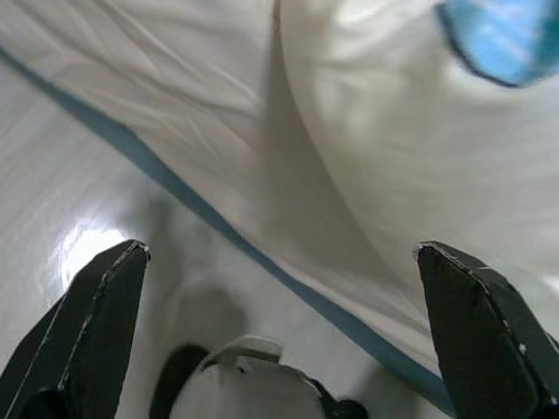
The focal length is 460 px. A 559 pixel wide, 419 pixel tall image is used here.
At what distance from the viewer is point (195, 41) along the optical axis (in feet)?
0.781

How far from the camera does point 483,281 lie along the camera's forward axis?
0.290 feet

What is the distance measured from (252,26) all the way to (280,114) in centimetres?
4.9

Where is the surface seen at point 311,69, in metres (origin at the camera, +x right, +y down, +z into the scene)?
(0.013, -0.058, 0.191)

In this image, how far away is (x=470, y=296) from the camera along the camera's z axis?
9.0 cm

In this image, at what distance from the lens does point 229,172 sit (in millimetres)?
328

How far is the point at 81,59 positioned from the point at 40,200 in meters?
0.284

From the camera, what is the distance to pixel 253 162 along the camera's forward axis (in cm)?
29.9

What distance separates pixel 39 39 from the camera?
0.337 metres

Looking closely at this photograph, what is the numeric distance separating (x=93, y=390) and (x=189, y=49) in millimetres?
208

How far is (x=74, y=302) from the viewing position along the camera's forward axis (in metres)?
0.078

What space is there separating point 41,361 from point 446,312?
0.259ft

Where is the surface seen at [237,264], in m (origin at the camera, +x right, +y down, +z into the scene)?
(-0.055, 0.072, 0.591)

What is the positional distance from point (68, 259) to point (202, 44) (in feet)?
1.330

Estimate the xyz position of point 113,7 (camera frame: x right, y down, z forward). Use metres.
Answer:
(-0.095, -0.116, 0.255)

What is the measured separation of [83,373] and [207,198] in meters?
0.312

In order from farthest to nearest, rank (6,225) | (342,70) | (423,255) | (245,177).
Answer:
(6,225)
(245,177)
(342,70)
(423,255)

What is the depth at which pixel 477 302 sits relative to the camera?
87 millimetres

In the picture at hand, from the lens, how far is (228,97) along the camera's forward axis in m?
0.259

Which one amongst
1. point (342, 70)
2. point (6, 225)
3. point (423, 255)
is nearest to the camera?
point (423, 255)

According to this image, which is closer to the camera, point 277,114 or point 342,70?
point 342,70

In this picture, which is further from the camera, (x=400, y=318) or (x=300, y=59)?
(x=400, y=318)

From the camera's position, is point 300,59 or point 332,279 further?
point 332,279
